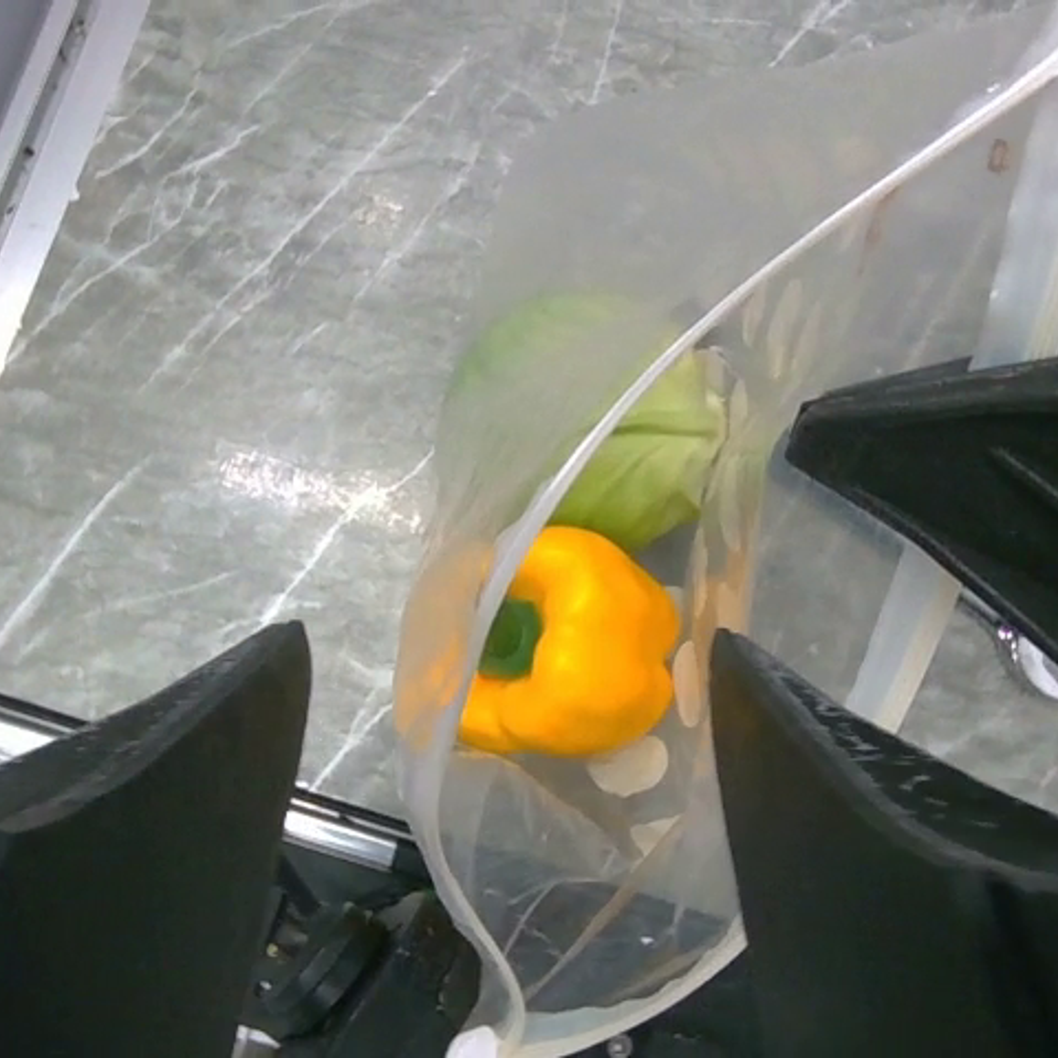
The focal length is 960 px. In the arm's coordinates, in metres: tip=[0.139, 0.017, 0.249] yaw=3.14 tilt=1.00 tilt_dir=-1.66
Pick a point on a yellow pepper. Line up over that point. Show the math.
Yellow pepper: at (574, 684)
Going straight down, the gripper lands at: (457, 641)
Error right in the picture ≈ 0.032 m
Error up in the picture ≈ -0.013 m
Picture right, in the arm's axes = (cos(yaw), sin(yaw)) = (cos(3.14), sin(3.14)) = (-1.000, 0.002)
Picture up, in the arm's axes = (-sin(yaw), cos(yaw)) = (-0.002, -1.000)
Move = error right × picture right + error up × picture up = 0.032 × (-1.000, 0.002) + (-0.013) × (-0.002, -1.000) = (-0.032, 0.013) m
New position = tip + move = (0.139, 0.017) + (-0.032, 0.013) = (0.107, 0.030) m
Distance to move = √((-0.032)² + 0.013²) = 0.035 m
Already lined up (within 0.02 m)? 0.035 ≥ 0.02, so no
